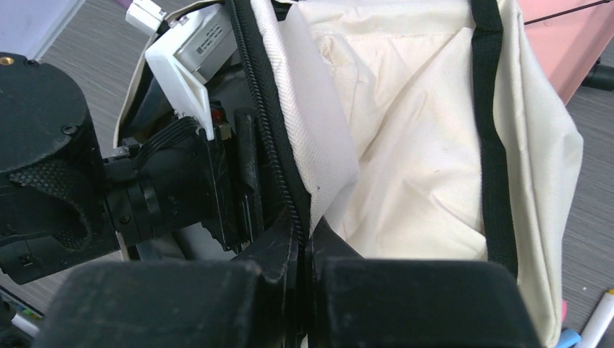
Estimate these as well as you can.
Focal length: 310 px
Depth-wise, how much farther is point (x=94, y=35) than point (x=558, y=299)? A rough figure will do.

9 in

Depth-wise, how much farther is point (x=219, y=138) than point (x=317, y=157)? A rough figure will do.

3 in

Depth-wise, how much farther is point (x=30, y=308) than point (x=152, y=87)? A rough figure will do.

5 in

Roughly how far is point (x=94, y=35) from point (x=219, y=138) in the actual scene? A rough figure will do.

16 in

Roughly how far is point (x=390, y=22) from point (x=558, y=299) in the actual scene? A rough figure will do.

10 in

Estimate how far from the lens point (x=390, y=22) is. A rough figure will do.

11 in

